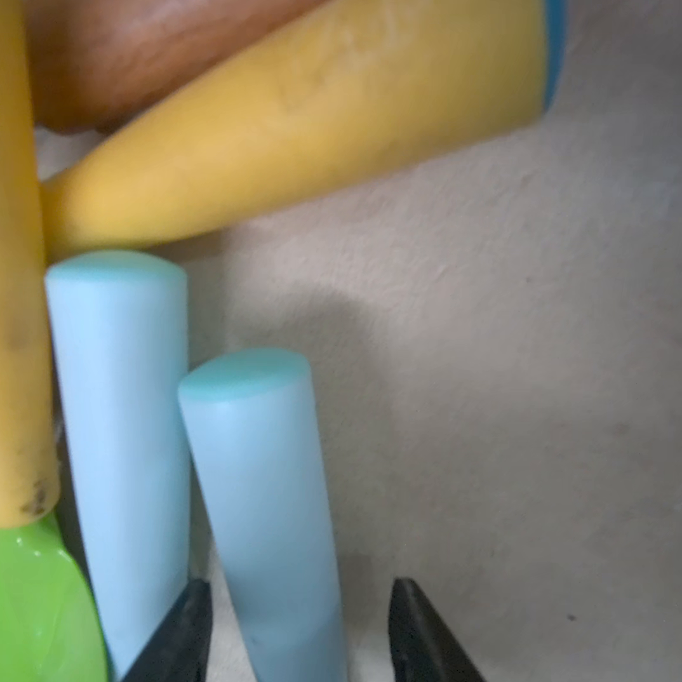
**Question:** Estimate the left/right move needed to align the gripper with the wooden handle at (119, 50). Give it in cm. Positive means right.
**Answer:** -3.3

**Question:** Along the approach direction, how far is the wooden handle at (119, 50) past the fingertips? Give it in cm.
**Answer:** 2.9

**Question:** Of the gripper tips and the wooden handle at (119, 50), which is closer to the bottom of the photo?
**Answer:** the gripper tips

